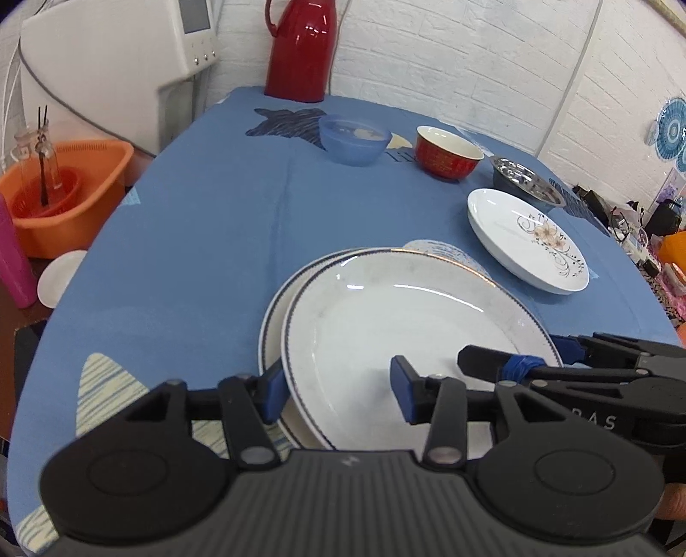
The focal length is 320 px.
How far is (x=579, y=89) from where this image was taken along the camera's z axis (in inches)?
26.48

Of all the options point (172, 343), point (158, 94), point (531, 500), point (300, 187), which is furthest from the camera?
point (158, 94)

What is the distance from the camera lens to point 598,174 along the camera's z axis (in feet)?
2.966

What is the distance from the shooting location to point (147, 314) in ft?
0.617

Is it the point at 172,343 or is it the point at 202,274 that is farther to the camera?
the point at 202,274

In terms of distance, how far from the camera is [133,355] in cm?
16.6

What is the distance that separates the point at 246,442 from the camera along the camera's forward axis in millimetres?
63

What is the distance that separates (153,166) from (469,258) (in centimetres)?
38.1

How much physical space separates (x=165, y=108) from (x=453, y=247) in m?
0.610

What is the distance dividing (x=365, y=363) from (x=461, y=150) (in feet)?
1.407

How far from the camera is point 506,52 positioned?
62.0 centimetres

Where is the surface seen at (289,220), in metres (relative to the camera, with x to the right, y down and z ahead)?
(-0.061, -0.061, 0.293)

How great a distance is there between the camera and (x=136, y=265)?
0.212m

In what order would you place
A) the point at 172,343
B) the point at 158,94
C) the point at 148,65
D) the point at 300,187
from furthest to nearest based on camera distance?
the point at 158,94, the point at 148,65, the point at 300,187, the point at 172,343

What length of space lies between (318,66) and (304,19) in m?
0.117

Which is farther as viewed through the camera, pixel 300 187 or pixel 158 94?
pixel 158 94

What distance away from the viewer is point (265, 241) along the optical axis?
0.264 metres

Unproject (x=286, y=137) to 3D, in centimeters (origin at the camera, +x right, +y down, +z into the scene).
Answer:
(-10.0, -21.8, 43.1)

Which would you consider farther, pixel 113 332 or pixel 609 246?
pixel 609 246

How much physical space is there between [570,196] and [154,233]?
0.858 m

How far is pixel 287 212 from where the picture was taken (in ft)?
0.982

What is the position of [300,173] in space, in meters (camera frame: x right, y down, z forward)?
(-0.064, -0.133, 0.362)

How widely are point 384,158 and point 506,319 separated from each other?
0.331 metres
